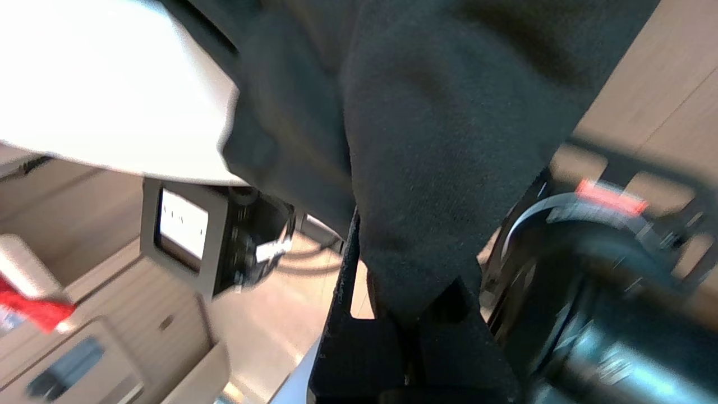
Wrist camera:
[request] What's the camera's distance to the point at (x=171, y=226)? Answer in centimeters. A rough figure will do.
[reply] From the lens, the point at (x=171, y=226) is about 41 centimeters away.
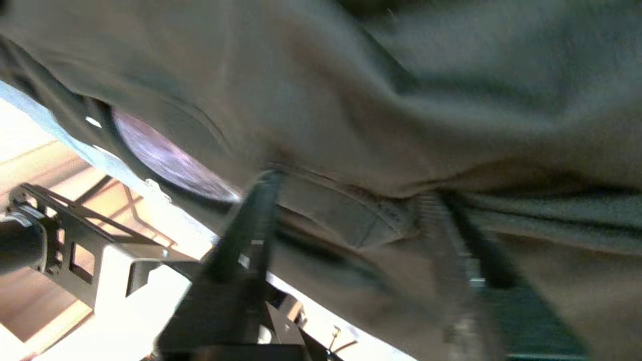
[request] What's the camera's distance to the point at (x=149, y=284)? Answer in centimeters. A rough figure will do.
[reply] From the lens, the point at (x=149, y=284) is about 44 centimeters away.
